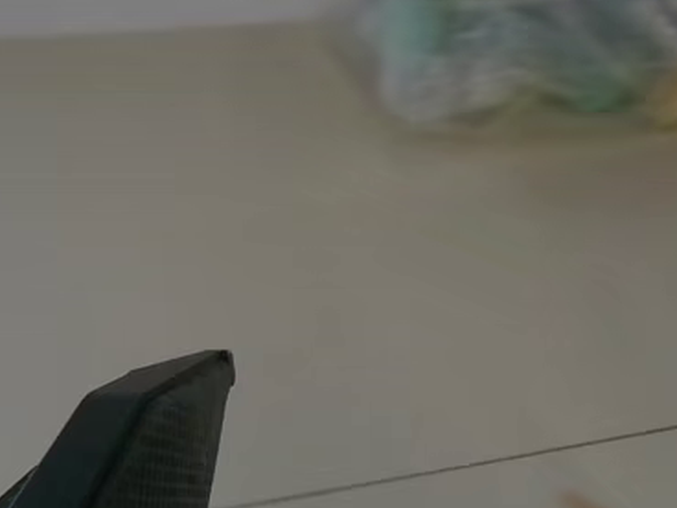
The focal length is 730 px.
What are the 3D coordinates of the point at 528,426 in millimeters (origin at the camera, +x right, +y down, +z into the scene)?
(63, 57, 235)

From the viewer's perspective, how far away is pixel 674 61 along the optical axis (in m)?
0.386

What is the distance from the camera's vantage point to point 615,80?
0.385 meters

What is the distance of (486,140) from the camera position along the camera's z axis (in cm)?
39.4

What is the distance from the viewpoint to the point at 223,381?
0.098m

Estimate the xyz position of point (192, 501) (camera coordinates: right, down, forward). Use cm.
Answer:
(-1.7, 2.9, 8.4)

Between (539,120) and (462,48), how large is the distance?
0.210ft

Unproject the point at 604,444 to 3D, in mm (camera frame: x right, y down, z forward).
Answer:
(87, 62, 226)

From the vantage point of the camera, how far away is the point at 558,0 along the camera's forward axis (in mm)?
375

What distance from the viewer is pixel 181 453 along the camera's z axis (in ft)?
0.267

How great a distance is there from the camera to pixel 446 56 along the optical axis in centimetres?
36.1

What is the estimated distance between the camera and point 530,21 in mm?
371

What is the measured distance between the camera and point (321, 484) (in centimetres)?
21.9
